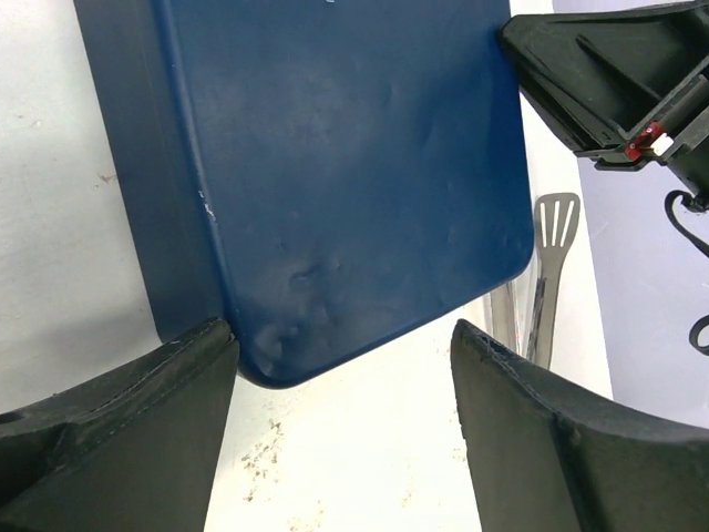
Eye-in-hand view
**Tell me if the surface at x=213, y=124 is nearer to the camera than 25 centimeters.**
Yes

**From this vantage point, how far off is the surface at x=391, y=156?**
Around 19.2 centimeters

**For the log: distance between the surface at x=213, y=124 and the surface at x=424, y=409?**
Around 25.0 centimeters

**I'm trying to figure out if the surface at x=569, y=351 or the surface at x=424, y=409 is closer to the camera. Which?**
The surface at x=424, y=409

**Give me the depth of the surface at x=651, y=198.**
Around 57.1 centimeters

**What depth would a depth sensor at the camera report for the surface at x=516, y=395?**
Around 8.5 centimeters

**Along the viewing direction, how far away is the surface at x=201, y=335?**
Around 12.5 centimeters

